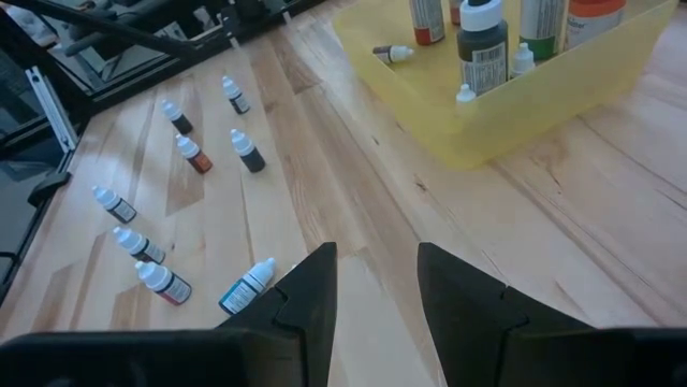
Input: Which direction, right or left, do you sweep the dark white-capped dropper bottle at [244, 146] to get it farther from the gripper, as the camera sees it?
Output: Left.
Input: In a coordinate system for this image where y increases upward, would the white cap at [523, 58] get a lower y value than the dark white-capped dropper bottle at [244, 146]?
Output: No.
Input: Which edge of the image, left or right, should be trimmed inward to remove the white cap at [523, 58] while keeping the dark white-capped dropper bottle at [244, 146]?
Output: Right.
